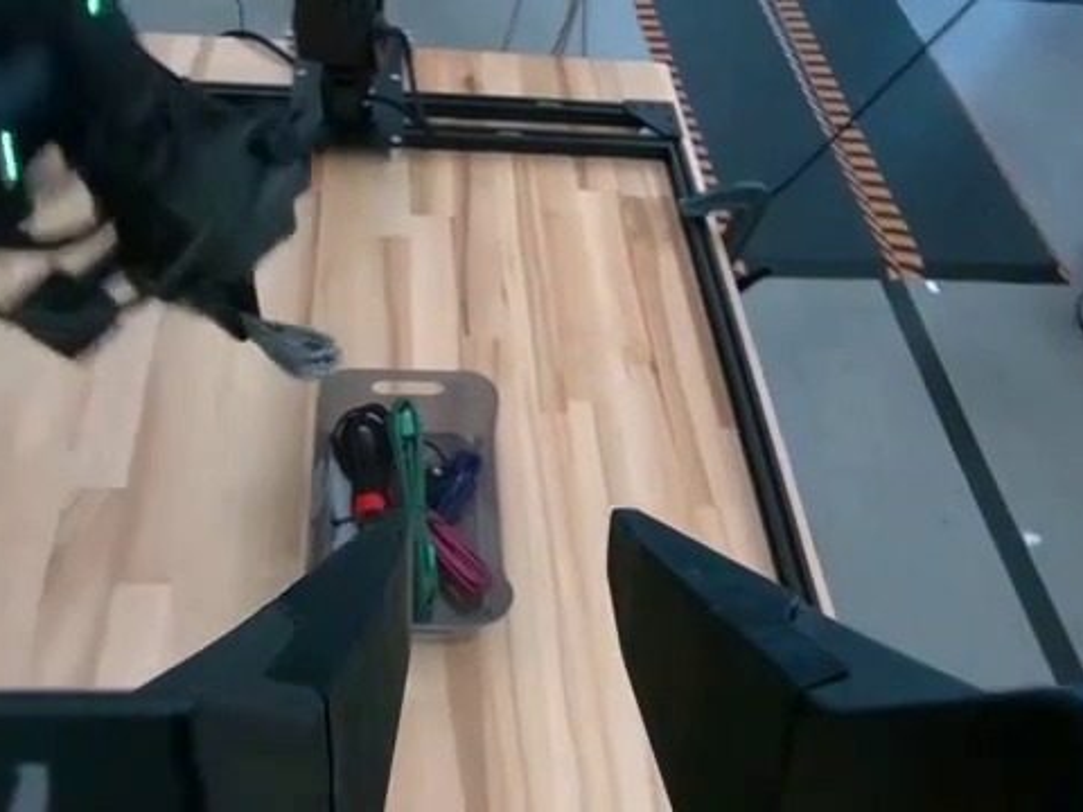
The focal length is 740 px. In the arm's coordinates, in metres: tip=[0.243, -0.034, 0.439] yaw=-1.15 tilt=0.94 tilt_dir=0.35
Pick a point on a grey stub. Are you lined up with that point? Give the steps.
Grey stub: pixel (294, 346)
Going straight down, the gripper lands at: (403, 806)
Error right in the picture ≈ -0.076 m
Error up in the picture ≈ 0.207 m
Picture right, in the arm's axes = (cos(yaw), sin(yaw)) = (cos(-1.15), sin(-1.15)) = (0.408, -0.913)
Picture up, in the arm's axes = (-sin(yaw), cos(yaw)) = (0.913, 0.408)
Move = error right × picture right + error up × picture up = -0.076 × (0.408, -0.913) + 0.207 × (0.913, 0.408) = (0.158, 0.154) m
New position = tip + move = (0.243, -0.034) + (0.158, 0.154) = (0.401, 0.120) m
Distance to move = √(0.158² + 0.154²) = 0.221 m
Lined up (within 0.02 m)? 0.221 ≥ 0.02, so no
